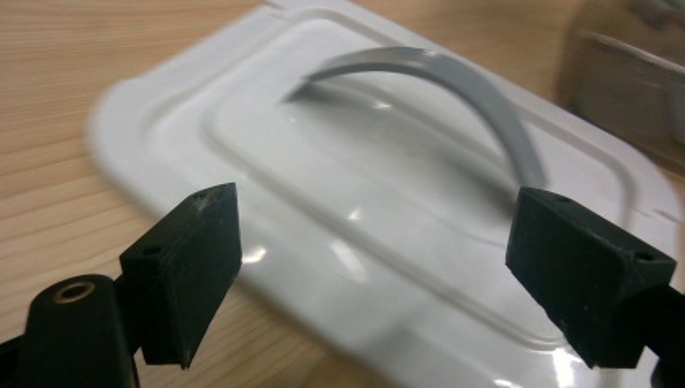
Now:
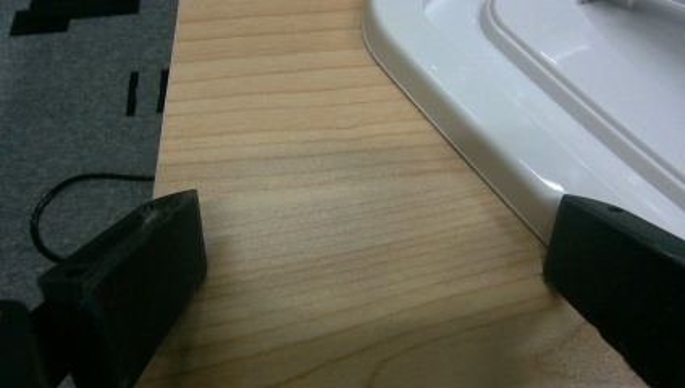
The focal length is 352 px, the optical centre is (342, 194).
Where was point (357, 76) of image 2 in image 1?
[95, 203]
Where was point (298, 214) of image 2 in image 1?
hidden
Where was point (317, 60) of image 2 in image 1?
[49, 196]
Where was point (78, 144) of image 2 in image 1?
out of view
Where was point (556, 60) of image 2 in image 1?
[268, 154]
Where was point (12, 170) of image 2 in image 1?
out of view
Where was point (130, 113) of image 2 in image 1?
out of view
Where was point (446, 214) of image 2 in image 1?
hidden
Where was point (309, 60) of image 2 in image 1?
[40, 198]
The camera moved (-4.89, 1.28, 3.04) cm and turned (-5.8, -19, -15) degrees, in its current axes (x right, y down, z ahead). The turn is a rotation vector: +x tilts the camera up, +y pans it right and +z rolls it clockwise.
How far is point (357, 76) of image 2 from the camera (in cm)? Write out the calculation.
Match in image 1: (95, 203)
Lens distortion: small
Corrected for the turn = (95, 203) rotated by (5.8, 19, 15) degrees = (247, 127)
Disparity in x = 247 - 357 = -110 px
Pixels from centre = 247 - 342 = -95 px
Depth = (focal length * move right - pixels from centre * move ahead) / disparity = (352 * (-4.89) - (-95) * 3.04) / (-110) = (-1721.28 - (-288.8)) / (-110) = -1432.48 / (-110) = 13.0 cm
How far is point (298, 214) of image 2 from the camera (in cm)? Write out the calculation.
Match in image 1: hidden, so can't triangulate
Estimated depth ~ 10.6 cm
